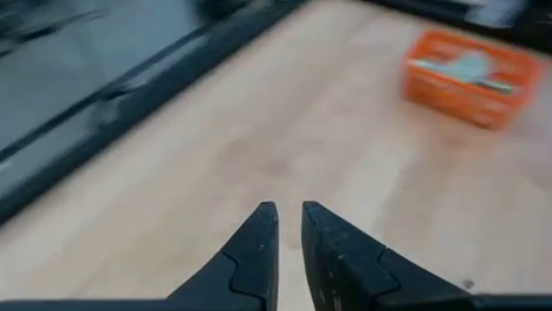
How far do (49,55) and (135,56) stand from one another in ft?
1.595

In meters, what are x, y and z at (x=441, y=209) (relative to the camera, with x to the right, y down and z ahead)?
(0.171, 0.056, 0.405)

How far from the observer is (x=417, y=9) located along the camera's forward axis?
2.260ft

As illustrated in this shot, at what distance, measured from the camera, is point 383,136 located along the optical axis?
1.564 ft

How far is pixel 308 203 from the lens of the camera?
0.388 ft

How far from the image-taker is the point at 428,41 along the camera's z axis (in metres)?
0.552

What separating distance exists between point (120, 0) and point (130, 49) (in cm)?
66.7

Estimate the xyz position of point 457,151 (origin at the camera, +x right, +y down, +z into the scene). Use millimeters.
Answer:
(215, -4, 464)

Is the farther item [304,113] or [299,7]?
[299,7]

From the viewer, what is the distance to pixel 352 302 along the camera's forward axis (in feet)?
0.226

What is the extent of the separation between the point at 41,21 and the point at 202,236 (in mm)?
2571

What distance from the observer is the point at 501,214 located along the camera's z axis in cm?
40.5

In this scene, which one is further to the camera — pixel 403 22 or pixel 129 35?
pixel 129 35

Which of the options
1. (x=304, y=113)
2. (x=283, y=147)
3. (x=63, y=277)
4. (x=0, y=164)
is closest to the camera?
(x=63, y=277)

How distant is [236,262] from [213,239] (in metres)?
0.308

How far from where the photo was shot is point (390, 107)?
515 mm

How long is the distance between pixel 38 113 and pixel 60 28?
0.819 meters

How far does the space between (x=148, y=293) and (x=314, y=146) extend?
245 mm

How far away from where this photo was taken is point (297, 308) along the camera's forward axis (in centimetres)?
32.7

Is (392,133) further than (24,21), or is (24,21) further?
(24,21)

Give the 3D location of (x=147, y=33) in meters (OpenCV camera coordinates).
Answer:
(-0.786, -0.743, 2.245)

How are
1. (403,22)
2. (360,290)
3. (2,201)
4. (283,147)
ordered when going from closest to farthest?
(360,290) < (2,201) < (283,147) < (403,22)

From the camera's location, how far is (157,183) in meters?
0.408
